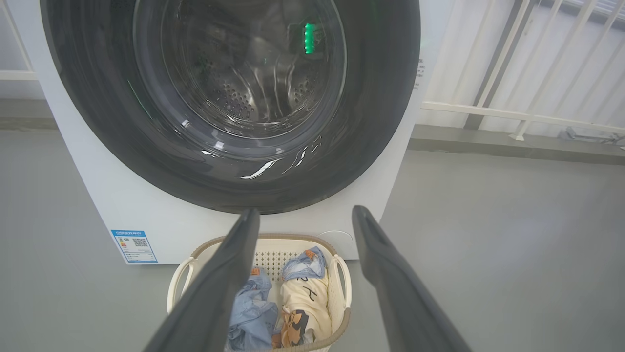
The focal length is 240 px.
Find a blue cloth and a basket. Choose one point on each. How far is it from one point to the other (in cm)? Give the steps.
Blue cloth: pixel (300, 268), depth ≈ 49.8 cm
Basket: pixel (279, 247), depth ≈ 52.5 cm
Gap in the image plane ≈ 5.9 cm
Depth gap = 52.5 - 49.8 = 2.7 cm
Total distance = √(gap in the image plane² + depth gap²) = √(5.9² + 2.7²) = 6.5 cm
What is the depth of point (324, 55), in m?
0.37
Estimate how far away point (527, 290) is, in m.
0.61
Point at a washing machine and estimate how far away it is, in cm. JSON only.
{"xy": [250, 138], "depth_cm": 45.2}
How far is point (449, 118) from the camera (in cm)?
149.7
